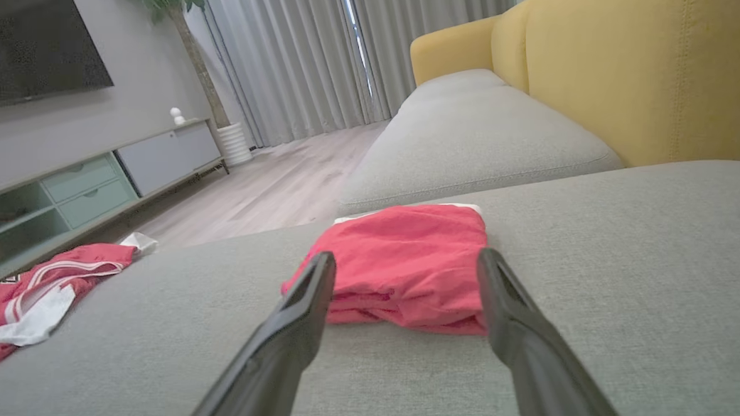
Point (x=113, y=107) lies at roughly 266cm from the camera.
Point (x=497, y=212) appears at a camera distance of 38cm.
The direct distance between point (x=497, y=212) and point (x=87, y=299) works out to 54cm.
